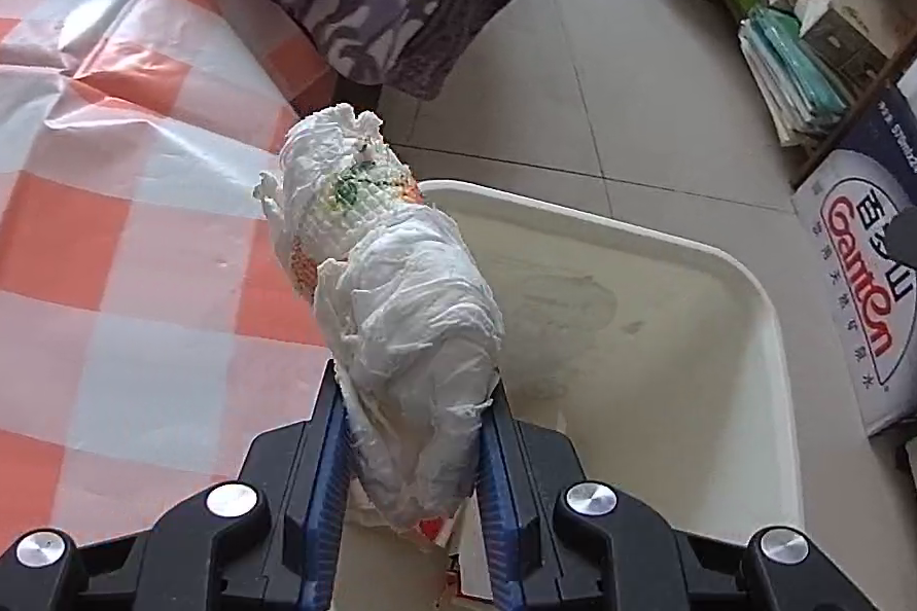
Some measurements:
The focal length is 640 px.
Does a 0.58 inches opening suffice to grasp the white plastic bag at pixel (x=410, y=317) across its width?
No

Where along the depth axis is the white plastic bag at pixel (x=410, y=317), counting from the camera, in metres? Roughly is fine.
0.10 metres

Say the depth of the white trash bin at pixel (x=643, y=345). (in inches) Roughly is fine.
15 inches

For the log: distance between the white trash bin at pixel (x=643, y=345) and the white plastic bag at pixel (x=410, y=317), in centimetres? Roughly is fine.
32 centimetres

